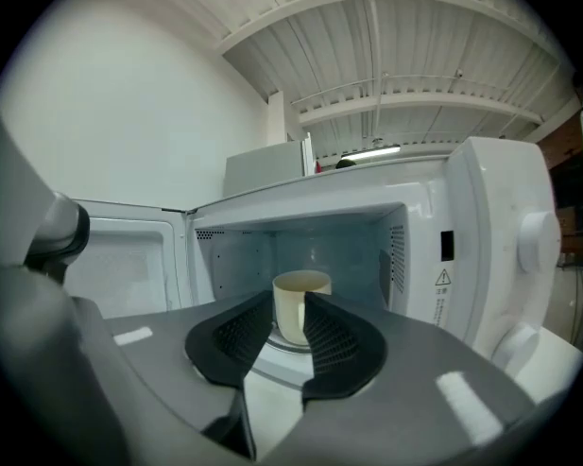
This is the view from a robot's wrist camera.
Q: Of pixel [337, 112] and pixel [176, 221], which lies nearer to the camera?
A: Checking pixel [337, 112] against pixel [176, 221], the one with less depth is pixel [176, 221].
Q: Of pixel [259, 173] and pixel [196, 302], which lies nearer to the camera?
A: Checking pixel [259, 173] against pixel [196, 302], the one with less depth is pixel [196, 302].
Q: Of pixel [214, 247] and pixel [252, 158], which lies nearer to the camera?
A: Checking pixel [214, 247] against pixel [252, 158], the one with less depth is pixel [214, 247].
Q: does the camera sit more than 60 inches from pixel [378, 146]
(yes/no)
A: yes
